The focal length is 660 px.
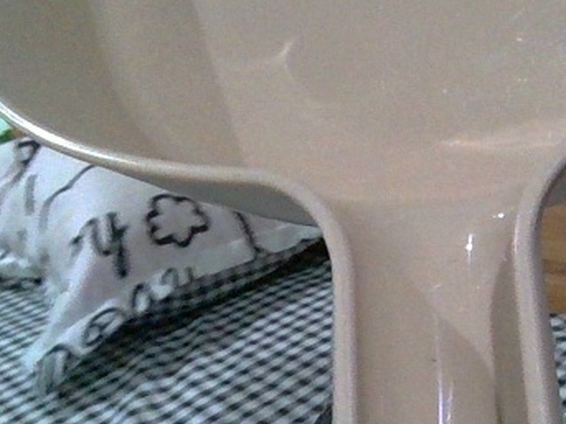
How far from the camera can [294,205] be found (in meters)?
0.103

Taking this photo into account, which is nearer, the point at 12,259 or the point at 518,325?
the point at 518,325

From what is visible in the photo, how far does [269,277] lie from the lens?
0.789 meters

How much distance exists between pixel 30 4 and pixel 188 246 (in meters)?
0.543

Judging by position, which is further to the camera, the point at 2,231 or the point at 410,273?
the point at 2,231

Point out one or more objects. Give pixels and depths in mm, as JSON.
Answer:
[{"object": "beige dustpan", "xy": [410, 32], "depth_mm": 183}]

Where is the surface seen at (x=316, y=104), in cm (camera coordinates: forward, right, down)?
(18.8, 1.0, -2.9)

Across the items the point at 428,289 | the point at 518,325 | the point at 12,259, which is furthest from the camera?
the point at 12,259

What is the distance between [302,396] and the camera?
54.0 cm

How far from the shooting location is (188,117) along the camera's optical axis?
197 mm

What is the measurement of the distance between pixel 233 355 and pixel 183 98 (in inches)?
18.30

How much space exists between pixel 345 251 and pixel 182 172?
0.032 metres

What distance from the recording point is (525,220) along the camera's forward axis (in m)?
0.082

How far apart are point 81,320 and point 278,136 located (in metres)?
0.503

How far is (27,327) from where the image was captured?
0.769 metres

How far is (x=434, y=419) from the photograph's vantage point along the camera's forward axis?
3.30 inches

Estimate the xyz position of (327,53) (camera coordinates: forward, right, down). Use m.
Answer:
(0.192, 0.013, -0.044)

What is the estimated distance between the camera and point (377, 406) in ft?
0.272
